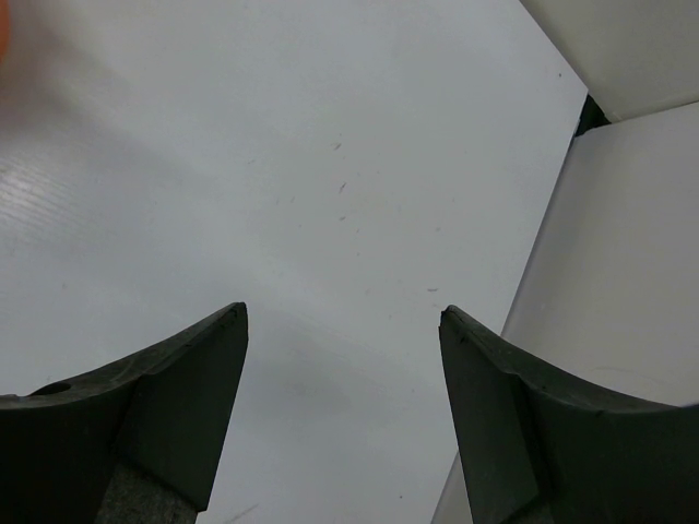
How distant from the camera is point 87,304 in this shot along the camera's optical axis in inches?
11.59

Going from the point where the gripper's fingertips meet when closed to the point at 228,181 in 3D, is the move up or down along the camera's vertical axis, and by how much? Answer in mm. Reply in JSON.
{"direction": "up", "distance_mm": 81}

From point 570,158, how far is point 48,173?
25.08 inches

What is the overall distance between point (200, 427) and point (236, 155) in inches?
10.84

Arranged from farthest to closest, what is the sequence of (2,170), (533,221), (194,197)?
(533,221) → (194,197) → (2,170)

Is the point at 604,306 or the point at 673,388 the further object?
the point at 604,306

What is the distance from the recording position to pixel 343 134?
39.4 cm

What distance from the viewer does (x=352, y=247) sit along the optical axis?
0.40 metres

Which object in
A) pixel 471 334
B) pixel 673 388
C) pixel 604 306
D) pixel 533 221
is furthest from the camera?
pixel 533 221

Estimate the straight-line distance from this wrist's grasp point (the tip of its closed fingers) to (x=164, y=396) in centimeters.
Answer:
7.1

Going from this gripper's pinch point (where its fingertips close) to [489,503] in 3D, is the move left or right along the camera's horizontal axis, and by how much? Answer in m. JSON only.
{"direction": "right", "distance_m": 0.034}

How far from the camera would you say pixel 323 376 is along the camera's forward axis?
15.39 inches

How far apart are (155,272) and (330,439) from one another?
21.6 cm

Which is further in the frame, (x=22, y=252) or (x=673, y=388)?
(x=673, y=388)

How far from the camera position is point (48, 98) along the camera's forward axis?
280mm

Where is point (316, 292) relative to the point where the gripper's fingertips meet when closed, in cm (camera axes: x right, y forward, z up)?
(-3.3, 23.6, -1.1)

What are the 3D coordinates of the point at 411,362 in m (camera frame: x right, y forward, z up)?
(0.054, 0.443, -0.107)

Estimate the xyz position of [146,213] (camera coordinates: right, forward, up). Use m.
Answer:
(-0.155, 0.312, 0.033)

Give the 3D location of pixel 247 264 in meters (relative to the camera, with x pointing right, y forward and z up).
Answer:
(-0.091, 0.352, -0.005)

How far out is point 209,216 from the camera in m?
0.34

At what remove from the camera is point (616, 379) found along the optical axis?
0.44 meters

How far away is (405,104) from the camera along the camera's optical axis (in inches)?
16.93

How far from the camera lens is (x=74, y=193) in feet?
0.95

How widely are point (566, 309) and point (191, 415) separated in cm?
51.3

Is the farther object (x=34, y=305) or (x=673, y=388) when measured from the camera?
(x=673, y=388)

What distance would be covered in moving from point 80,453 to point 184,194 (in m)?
0.29

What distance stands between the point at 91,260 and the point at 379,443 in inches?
12.01
